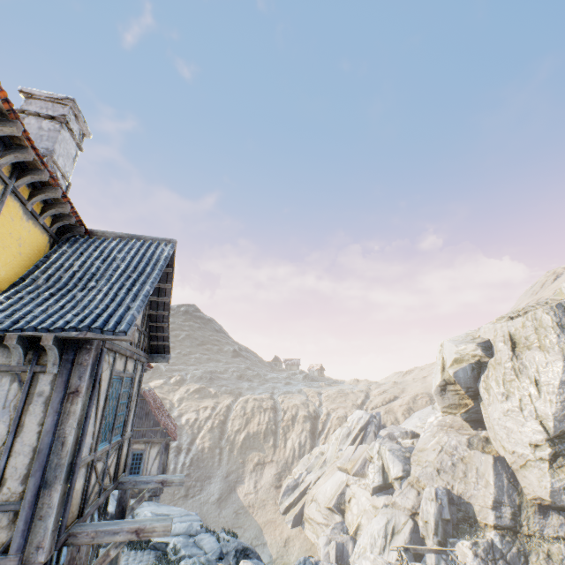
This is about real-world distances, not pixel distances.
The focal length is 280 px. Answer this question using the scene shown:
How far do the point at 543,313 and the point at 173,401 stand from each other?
200 feet

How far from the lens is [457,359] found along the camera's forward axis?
30.5m

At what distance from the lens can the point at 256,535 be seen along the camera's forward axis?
30031 millimetres

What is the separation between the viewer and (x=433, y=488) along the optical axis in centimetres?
2411

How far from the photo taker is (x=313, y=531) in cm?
2955

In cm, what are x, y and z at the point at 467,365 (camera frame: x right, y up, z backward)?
(1892, -854, -2891)

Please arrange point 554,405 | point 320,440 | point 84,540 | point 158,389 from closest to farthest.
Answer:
point 84,540 < point 554,405 < point 320,440 < point 158,389

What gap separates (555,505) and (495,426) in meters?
5.88

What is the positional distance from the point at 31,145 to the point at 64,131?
5.44m

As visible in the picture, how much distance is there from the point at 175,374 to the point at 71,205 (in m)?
75.2

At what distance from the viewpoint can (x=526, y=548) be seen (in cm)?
1931

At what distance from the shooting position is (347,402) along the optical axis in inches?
2325

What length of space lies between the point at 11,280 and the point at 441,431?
36.9 m

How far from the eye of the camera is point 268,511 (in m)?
33.5

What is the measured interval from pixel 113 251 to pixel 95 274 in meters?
1.06

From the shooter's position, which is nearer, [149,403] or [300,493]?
[149,403]

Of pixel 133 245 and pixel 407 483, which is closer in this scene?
pixel 133 245

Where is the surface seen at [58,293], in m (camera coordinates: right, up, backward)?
(-4.24, -0.21, -5.35)

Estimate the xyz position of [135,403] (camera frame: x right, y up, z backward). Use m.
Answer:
(-4.05, -3.35, -7.79)

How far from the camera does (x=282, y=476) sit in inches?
1554

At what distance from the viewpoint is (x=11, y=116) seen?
4125 mm

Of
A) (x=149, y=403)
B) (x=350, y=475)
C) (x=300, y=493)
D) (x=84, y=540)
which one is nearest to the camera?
(x=84, y=540)

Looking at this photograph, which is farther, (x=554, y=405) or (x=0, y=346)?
(x=554, y=405)
